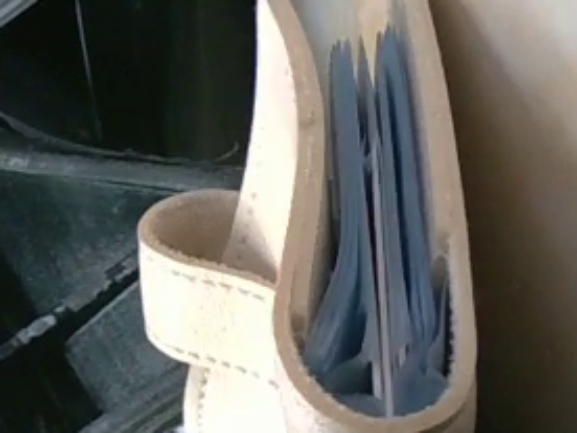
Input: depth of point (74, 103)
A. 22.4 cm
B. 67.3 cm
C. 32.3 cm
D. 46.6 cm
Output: A
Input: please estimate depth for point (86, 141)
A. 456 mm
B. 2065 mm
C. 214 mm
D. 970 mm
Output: C
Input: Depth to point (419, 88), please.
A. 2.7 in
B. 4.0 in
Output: B
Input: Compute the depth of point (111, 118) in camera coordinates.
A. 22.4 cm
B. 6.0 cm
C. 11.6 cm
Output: A
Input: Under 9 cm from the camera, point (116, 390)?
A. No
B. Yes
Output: A
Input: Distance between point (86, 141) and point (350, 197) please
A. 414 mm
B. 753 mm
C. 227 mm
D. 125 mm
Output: D
